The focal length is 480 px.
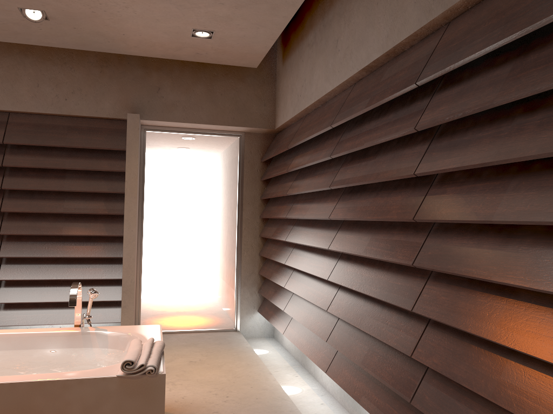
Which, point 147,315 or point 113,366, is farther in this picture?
point 147,315

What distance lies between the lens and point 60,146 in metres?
4.09

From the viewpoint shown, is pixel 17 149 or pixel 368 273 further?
pixel 17 149

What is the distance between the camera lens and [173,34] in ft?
11.8

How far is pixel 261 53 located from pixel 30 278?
8.82ft

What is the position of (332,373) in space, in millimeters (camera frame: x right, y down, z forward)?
(332, 991, 2841)

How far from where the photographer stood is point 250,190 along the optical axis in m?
4.83

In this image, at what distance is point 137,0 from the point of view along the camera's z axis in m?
3.03

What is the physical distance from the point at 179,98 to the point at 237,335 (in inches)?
91.0

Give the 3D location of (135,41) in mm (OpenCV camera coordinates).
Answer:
(-1100, -1298, 3744)

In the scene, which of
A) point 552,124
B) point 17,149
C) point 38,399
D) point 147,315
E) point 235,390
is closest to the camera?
point 552,124

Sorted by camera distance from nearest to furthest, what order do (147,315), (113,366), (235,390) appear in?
1. (113,366)
2. (235,390)
3. (147,315)

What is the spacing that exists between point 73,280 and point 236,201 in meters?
1.66

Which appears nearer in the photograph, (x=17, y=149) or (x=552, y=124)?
(x=552, y=124)

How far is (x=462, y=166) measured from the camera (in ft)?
5.51

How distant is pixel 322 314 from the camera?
3.19 meters

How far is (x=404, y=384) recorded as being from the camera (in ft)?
6.78

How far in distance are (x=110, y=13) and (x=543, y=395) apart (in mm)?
3242

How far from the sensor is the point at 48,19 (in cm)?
335

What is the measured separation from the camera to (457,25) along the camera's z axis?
6.39ft

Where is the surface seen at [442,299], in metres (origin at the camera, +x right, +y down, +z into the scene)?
(0.64, 0.36, 1.84)

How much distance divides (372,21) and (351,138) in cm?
64

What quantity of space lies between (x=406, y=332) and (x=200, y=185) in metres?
3.05
